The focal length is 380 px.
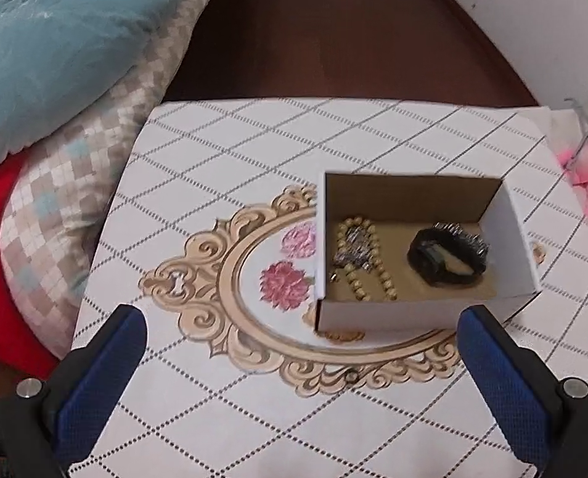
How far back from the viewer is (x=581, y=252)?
345 millimetres

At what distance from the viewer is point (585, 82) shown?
0.779m

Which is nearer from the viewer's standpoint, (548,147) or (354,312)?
(354,312)

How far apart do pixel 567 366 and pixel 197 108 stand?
1.743 feet

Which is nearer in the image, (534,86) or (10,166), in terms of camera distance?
(10,166)

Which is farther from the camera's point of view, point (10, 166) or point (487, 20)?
point (487, 20)

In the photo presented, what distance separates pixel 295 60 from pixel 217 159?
1.050 m

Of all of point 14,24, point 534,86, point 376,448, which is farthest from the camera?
point 534,86

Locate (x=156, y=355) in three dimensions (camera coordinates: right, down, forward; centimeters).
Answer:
(-11.8, 10.3, 30.4)

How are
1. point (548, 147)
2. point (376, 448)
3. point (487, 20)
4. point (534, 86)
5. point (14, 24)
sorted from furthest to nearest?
point (487, 20) → point (534, 86) → point (548, 147) → point (14, 24) → point (376, 448)

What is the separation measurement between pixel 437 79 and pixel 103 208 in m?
1.257

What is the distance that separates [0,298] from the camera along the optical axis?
1.100ft

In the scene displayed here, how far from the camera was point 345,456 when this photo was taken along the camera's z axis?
0.854 ft

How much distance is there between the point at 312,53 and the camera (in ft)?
4.351

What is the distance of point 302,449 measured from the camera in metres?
0.264

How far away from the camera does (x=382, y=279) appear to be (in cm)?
33.5

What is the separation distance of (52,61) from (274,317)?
0.394m

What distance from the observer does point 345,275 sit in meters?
0.343

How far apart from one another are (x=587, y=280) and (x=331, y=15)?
161.6cm

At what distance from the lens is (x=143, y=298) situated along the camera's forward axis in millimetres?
332

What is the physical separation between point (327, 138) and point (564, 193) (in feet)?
1.036

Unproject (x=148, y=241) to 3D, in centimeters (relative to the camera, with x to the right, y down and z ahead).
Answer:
(-14.7, 0.5, 36.6)

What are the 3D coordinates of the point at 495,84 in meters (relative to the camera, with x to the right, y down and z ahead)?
(0.803, -0.593, 1.253)
